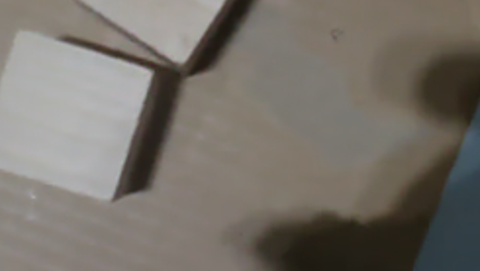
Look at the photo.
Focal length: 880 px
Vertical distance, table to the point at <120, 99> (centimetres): 5.4
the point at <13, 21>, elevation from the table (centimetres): 0.0
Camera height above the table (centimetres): 35.9
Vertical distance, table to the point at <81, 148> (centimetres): 5.5
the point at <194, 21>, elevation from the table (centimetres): 5.4
